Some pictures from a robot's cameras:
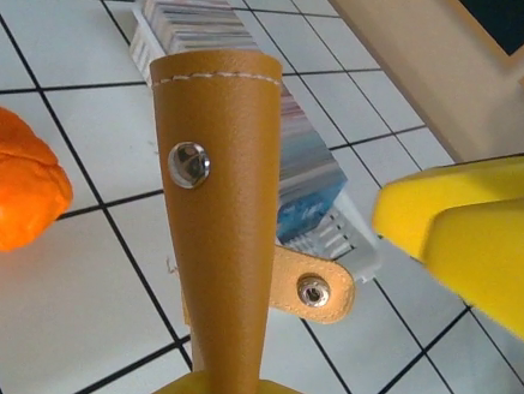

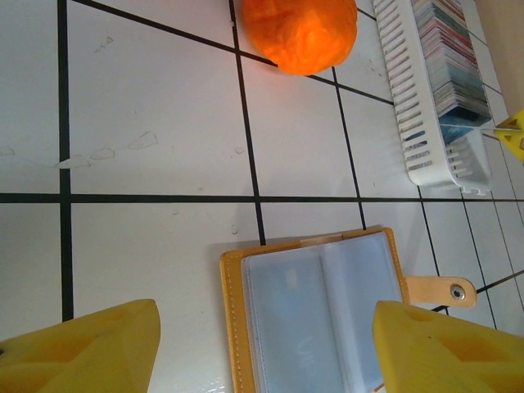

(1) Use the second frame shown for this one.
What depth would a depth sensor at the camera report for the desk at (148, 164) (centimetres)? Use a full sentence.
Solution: Measured from the camera, the desk at (148, 164) is 15.9 cm away.
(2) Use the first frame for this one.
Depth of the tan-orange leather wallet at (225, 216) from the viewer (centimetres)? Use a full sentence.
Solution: From where the picture was taken, the tan-orange leather wallet at (225, 216) is about 6.7 cm away.
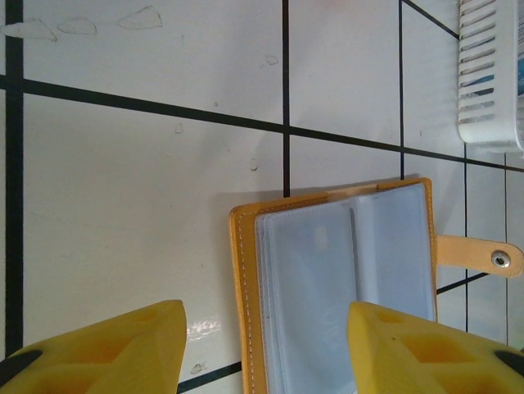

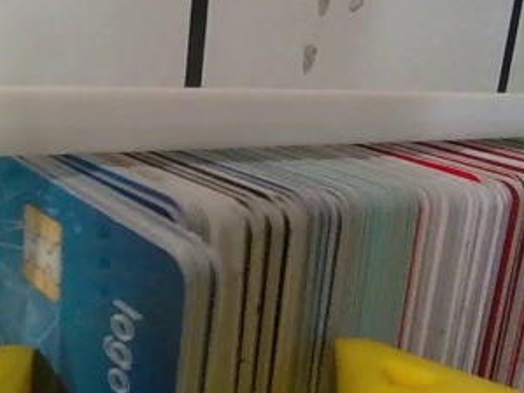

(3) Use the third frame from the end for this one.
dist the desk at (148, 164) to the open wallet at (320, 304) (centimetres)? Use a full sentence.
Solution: The actual distance between the desk at (148, 164) and the open wallet at (320, 304) is close to 12.4 cm.
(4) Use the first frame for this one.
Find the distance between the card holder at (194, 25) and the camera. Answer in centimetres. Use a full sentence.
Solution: The picture puts the card holder at (194, 25) at a depth of 37.1 cm.
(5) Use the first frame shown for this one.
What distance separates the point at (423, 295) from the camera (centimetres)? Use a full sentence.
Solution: The camera is separated from the point at (423, 295) by 44.1 cm.
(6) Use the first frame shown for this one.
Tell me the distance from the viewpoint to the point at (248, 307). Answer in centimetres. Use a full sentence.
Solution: The point at (248, 307) sits 6.9 cm from the camera.
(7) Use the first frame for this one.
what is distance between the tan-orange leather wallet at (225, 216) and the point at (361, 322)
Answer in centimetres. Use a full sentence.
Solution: The tan-orange leather wallet at (225, 216) and the point at (361, 322) are 33.1 cm apart.
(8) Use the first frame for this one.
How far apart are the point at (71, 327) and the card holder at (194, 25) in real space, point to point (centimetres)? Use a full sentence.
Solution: Taking depth into account, the point at (71, 327) and the card holder at (194, 25) are 24.5 cm apart.
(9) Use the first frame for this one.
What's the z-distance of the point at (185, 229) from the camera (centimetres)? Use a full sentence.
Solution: The point at (185, 229) has a depth from the camera of 6.9 cm.
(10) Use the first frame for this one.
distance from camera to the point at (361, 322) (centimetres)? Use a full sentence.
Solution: The estimated depth of the point at (361, 322) from the camera is 37.4 cm.
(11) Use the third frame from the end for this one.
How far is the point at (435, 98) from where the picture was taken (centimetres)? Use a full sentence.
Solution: The point at (435, 98) has a depth from the camera of 28.5 cm.
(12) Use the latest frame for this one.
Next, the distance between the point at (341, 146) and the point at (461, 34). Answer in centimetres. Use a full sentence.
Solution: Between the point at (341, 146) and the point at (461, 34), the distance is 8.3 cm.
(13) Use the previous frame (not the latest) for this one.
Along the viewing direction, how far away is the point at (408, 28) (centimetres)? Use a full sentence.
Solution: The distance from the camera to the point at (408, 28) is 21.5 cm.
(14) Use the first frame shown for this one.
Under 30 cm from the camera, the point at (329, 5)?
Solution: No.
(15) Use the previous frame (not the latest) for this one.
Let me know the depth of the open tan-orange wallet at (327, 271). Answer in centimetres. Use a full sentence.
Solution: The open tan-orange wallet at (327, 271) has a depth from the camera of 15.0 cm.
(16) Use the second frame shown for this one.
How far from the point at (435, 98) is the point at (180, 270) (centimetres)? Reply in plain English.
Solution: Straight-line distance, the point at (180, 270) to the point at (435, 98): 26.4 cm.
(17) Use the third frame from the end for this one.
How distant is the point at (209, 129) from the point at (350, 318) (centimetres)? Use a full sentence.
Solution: The distance from the point at (350, 318) to the point at (209, 129) is 14.7 cm.
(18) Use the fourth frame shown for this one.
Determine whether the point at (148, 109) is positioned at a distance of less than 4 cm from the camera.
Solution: No.
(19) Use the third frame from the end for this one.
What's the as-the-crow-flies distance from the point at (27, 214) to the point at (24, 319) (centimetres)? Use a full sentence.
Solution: The point at (27, 214) and the point at (24, 319) sit about 3.9 cm from each other.
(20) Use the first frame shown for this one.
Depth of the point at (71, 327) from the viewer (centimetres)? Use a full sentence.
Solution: The point at (71, 327) lies at roughly 24.2 cm from the camera.
